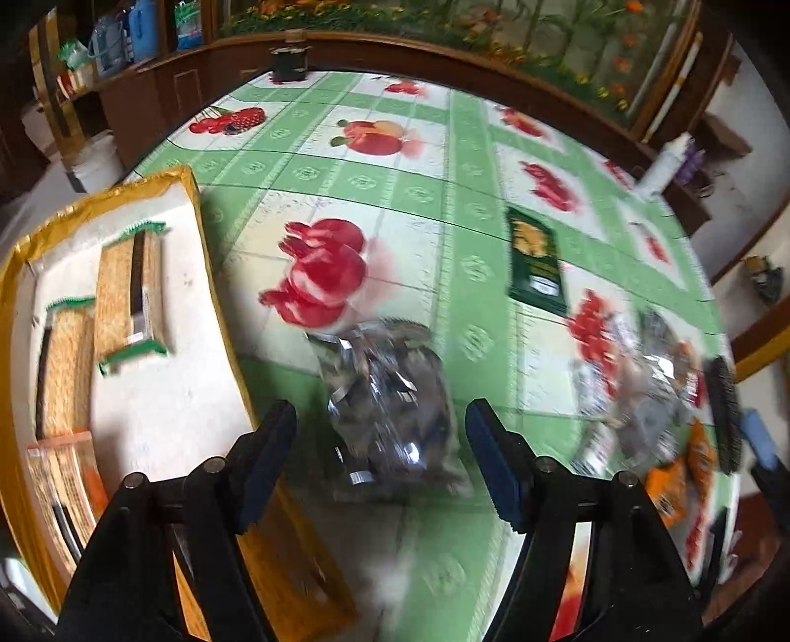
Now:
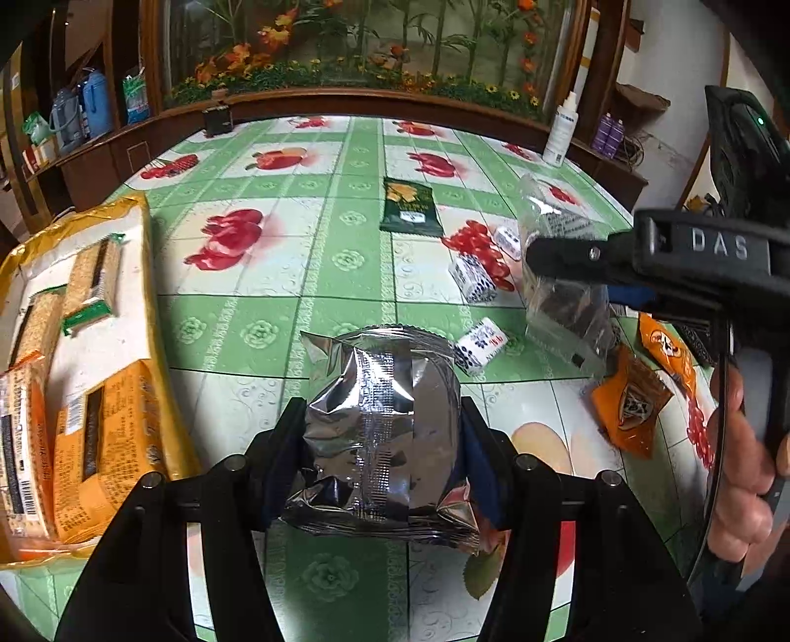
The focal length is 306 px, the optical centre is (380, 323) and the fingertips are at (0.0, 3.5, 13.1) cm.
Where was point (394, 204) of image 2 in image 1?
[524, 260]
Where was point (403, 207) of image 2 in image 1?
[534, 268]
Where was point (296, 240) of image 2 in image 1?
[413, 295]
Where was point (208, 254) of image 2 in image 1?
[293, 293]
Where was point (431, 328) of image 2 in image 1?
[550, 446]
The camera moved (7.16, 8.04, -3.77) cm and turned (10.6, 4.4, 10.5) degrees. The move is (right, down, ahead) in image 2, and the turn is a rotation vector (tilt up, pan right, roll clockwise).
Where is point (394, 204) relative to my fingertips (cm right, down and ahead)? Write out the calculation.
In image 1: (524, 260)
Lens distortion: small
Without the rotation = (524, 260) rotated by (-10.6, -4.4, -10.5) degrees = (485, 297)
Shift in y = 297 - 204 = 93 px
Pixels from centre = 297 - 323 = -26 px
Depth = (focal length * move down - pixels from centre * move ahead) / shift = (306 * 8.04 - (-26) * (-3.77)) / 93 = (2460.24 - 98.02) / 93 = 2362.22 / 93 = 25.4 cm
Right of the camera ≈ 1.3 cm
Down from the camera ≈ -10.5 cm
Offset = (right, down, depth) - fingertips = (1.3, -10.5, 25.4) - (0.0, 3.5, 13.1) = (1.3, -14.0, 12.3) cm
Between the fingers? no
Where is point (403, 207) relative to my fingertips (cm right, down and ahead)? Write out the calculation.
In image 1: (534, 268)
Lens distortion: large, but it mostly cancels out here
Without the rotation = (534, 268) rotated by (-10.6, -4.4, -10.5) degrees = (496, 302)
Shift in y = 302 - 207 = 95 px
Pixels from centre = 302 - 323 = -21 px
Depth = (focal length * move down - pixels from centre * move ahead) / shift = (306 * 8.04 - (-21) * (-3.77)) / 95 = (2460.24 - 79.17) / 95 = 2381.07 / 95 = 25.1 cm
Right of the camera ≈ 2.0 cm
Down from the camera ≈ -10.1 cm
Offset = (right, down, depth) - fingertips = (2.0, -10.1, 25.1) - (0.0, 3.5, 13.1) = (2.0, -13.6, 12.0) cm
Between the fingers? no
